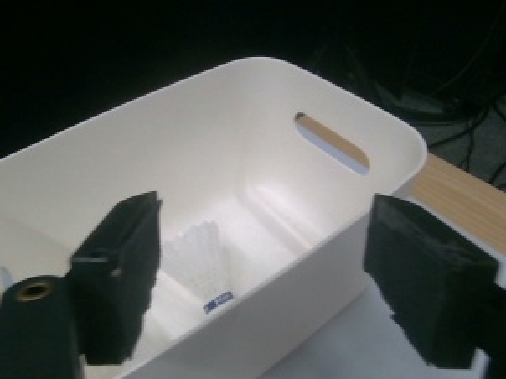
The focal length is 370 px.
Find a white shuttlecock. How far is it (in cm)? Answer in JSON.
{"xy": [195, 264], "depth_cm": 34.8}
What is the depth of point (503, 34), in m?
1.151
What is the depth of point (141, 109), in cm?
28.6
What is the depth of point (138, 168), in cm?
31.5
